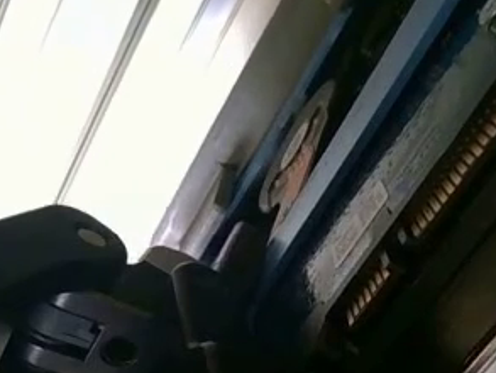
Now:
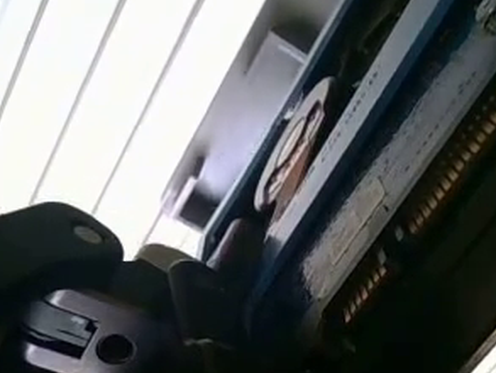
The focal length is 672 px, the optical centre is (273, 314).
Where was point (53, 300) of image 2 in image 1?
moved
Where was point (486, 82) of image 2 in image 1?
on the gripper
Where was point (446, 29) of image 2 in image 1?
on the gripper
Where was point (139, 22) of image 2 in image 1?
out of view
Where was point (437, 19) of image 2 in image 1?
on the gripper
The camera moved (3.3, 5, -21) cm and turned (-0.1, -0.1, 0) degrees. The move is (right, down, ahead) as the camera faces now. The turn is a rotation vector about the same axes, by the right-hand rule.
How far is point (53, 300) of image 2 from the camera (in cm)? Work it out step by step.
In image 1: it moved, so can't triangulate
Estimated depth ≈ 10.1 cm
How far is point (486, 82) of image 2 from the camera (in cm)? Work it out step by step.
In image 1: it moves with the camera, so can't triangulate
Estimated depth ≈ 8.8 cm
